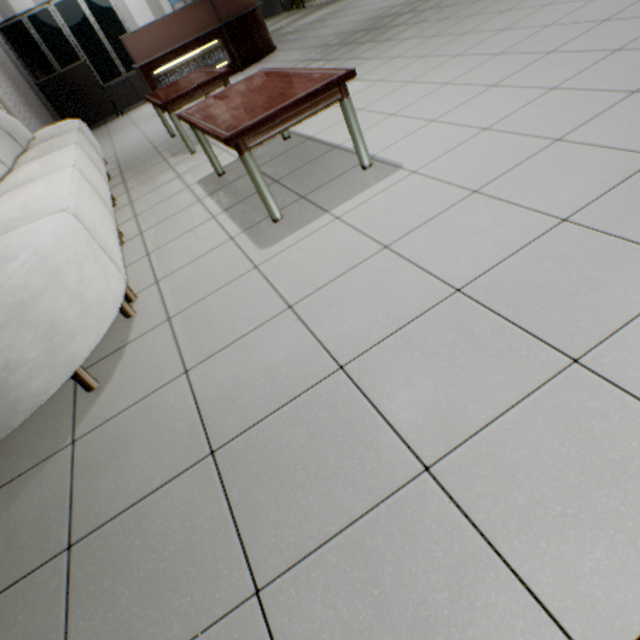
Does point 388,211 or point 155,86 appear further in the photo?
point 155,86

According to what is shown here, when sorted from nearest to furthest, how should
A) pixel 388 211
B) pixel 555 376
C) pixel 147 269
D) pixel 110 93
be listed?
pixel 555 376, pixel 388 211, pixel 147 269, pixel 110 93

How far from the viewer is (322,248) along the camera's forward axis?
7.31 feet

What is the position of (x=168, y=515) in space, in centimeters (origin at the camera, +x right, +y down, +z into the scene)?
(-44, 58, 135)

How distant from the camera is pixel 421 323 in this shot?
5.08ft

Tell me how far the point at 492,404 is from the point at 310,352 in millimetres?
691

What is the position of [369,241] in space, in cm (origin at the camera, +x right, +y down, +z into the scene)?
(23, -36, 211)

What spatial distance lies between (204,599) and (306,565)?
27 centimetres

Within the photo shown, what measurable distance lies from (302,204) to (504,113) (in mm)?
1280

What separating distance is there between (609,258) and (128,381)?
190cm

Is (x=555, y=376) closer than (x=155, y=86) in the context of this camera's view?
Yes

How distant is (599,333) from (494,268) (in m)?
0.47

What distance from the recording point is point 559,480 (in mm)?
985

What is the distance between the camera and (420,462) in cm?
115

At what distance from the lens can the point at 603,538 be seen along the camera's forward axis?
870 millimetres

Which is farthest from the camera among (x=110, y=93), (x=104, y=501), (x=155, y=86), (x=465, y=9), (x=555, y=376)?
(x=110, y=93)

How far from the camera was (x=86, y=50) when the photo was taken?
9.67 m

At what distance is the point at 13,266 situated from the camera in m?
1.77

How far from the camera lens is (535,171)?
6.56ft

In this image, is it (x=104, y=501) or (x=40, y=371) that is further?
(x=40, y=371)

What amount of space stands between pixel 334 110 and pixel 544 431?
12.0 feet

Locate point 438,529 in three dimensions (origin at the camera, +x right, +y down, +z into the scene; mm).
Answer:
(272, 477, 1010)

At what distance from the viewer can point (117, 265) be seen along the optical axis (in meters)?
2.43
